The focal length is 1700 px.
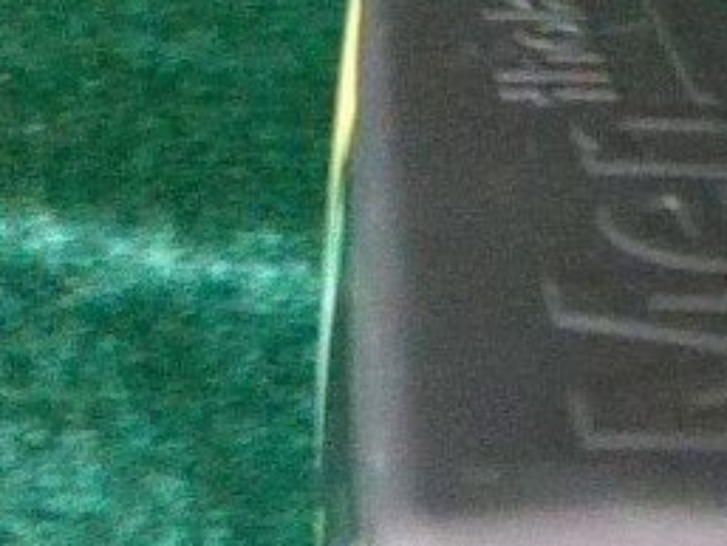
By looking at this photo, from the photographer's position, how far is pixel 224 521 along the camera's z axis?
0.951ft

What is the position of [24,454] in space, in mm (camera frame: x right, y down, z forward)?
(-56, 30, 291)

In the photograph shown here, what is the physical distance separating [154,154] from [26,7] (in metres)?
0.03

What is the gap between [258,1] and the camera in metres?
0.24

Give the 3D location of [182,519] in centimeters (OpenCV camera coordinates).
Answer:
(-3.0, 4.2, 29.1)

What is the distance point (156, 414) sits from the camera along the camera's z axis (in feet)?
0.92

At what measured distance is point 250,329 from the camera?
27.0cm

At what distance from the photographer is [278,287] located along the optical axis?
0.27m

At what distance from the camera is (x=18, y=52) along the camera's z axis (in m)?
0.26

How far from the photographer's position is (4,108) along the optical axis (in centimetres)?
26.0

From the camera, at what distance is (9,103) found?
25.9cm

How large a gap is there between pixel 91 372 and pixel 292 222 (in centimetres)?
4.6

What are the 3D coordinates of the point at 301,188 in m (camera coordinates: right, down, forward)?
(-0.009, -0.013, 0.256)

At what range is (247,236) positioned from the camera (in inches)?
10.31
